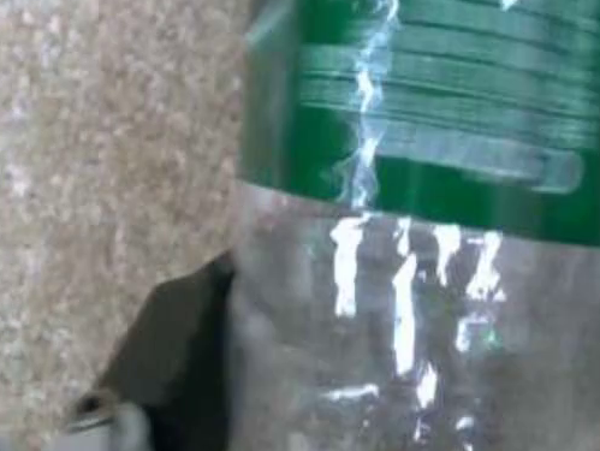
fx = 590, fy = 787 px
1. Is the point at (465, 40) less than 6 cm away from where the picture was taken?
No
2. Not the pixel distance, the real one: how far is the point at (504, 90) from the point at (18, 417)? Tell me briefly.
Around 15.2 cm, point to point.
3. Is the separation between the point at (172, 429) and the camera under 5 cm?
No
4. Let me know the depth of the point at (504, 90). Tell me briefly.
Around 9.2 cm.
